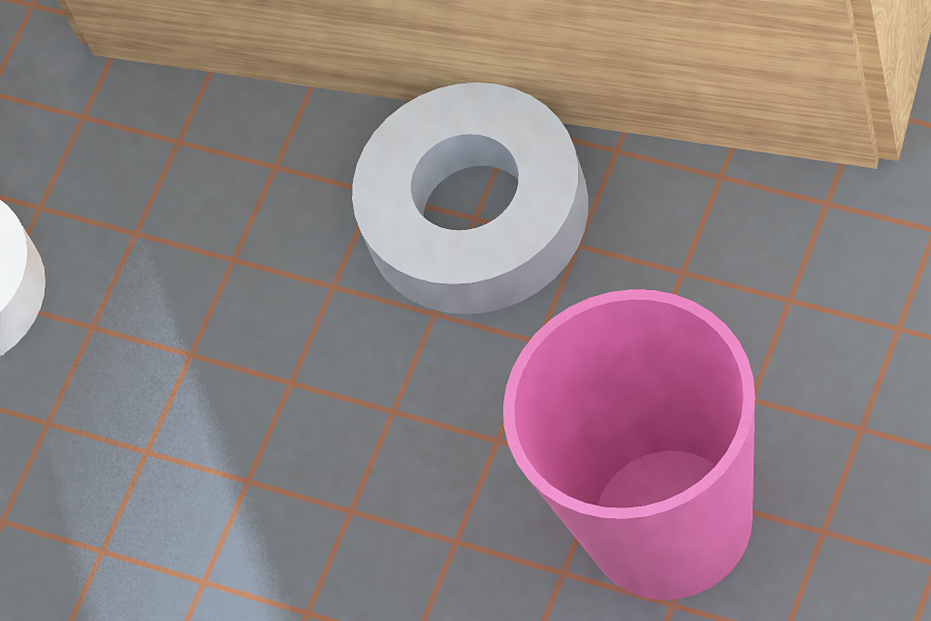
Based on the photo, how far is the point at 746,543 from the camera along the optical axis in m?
1.033

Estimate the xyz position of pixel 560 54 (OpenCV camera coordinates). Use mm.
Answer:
(27, -73, 1072)

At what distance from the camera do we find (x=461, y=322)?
42.73 inches

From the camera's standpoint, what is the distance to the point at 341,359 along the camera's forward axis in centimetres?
108.7

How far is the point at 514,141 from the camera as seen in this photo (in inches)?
42.83

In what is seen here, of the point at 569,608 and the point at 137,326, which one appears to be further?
the point at 137,326

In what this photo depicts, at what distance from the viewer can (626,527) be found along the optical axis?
3.178 feet

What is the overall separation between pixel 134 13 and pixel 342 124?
0.233ft

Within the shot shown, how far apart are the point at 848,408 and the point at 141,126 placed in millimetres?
239

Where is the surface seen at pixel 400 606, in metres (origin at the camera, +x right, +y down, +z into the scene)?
(-0.018, 0.083, 1.047)

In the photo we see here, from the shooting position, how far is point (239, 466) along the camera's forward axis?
3.535 feet

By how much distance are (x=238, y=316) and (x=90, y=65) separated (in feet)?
0.343

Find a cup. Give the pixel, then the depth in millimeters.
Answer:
[640, 437], 1043 millimeters

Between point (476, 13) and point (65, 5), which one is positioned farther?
point (65, 5)

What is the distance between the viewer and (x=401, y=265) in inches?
42.36

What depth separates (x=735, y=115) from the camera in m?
1.077

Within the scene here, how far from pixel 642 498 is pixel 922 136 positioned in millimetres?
139
